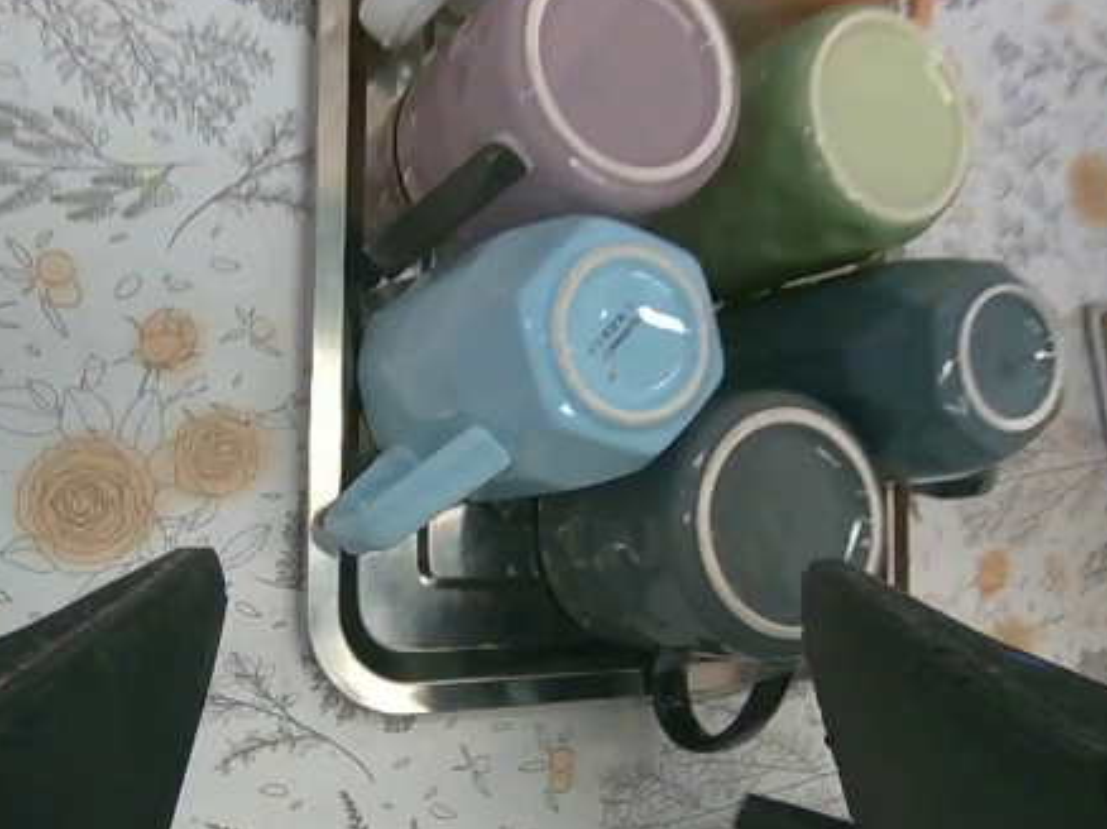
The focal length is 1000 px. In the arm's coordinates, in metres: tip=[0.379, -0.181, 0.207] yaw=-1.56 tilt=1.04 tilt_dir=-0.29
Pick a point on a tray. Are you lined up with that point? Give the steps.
Tray: pixel (446, 620)
Going straight down, the gripper lands at: (253, 562)
Offset right in the picture ≈ 0.067 m
Offset up in the picture ≈ -0.021 m
Picture right, in the arm's axes = (cos(yaw), sin(yaw)) = (cos(-1.56), sin(-1.56)) = (0.011, -1.000)
Picture up, in the arm's axes = (-sin(yaw), cos(yaw)) = (1.000, 0.011)
Move = offset right * picture right + offset up * picture up = 0.067 * (0.011, -1.000) + (-0.021) * (1.000, 0.011) = (-0.020, -0.067) m
Goal = tip + move = (0.379, -0.181) + (-0.020, -0.067) = (0.359, -0.248) m
Distance to move = sqrt((-0.020)^2 + (-0.067)^2) = 0.070 m
Lined up (within 0.02 m)? 0.070 >= 0.02, so no
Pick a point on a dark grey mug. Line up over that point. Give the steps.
Dark grey mug: pixel (681, 557)
Going straight down, the gripper lands at: (253, 562)
Offset right in the picture ≈ 0.104 m
Offset up in the picture ≈ 0.002 m
Picture right, in the arm's axes = (cos(yaw), sin(yaw)) = (cos(-1.56), sin(-1.56)) = (0.011, -1.000)
Picture up, in the arm's axes = (-sin(yaw), cos(yaw)) = (1.000, 0.011)
Move = offset right * picture right + offset up * picture up = 0.104 * (0.011, -1.000) + 0.002 * (1.000, 0.011) = (0.003, -0.104) m
Goal = tip + move = (0.379, -0.181) + (0.003, -0.104) = (0.382, -0.285) m
Distance to move = sqrt(0.003^2 + (-0.104)^2) = 0.104 m
Lined up to begin with (within 0.02 m)? 0.104 >= 0.02, so no
